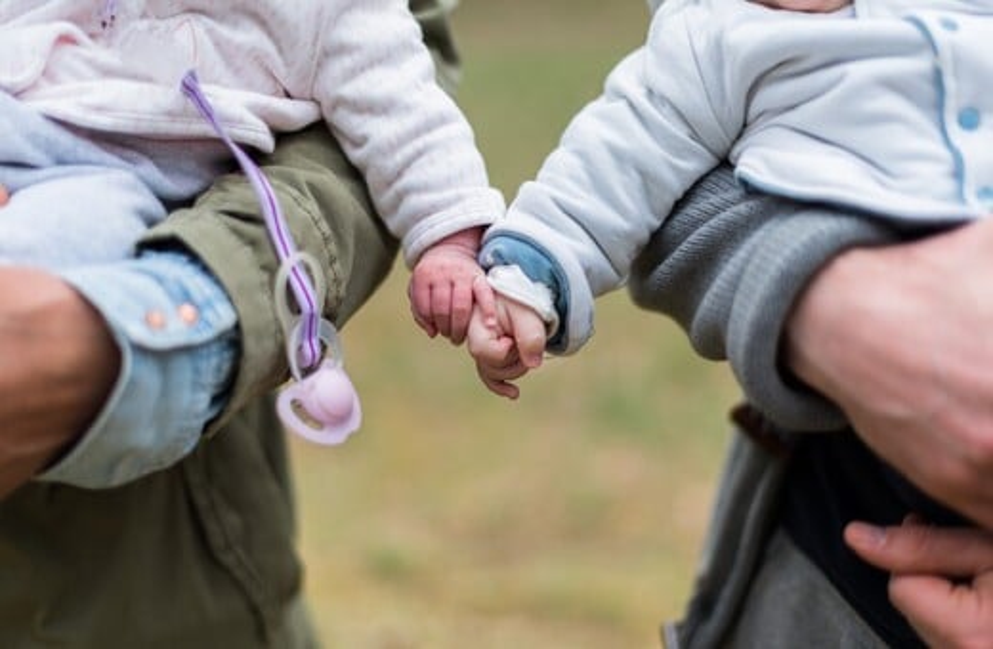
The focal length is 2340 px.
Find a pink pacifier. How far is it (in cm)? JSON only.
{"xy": [323, 384], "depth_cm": 106.5}
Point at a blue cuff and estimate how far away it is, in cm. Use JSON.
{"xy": [153, 365], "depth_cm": 99.6}
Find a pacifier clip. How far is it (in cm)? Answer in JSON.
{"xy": [304, 327], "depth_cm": 106.7}
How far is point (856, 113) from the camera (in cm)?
107.0
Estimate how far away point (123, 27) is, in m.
1.171
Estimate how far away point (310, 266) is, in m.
1.081
